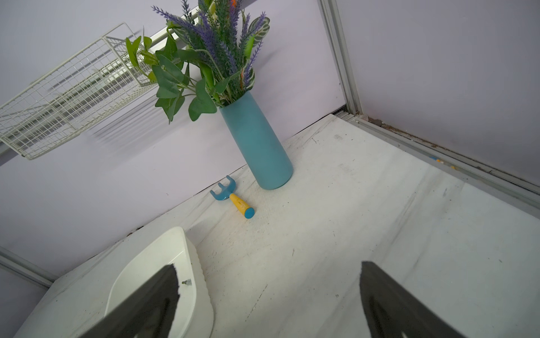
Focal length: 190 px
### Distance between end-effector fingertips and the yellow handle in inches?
13.3

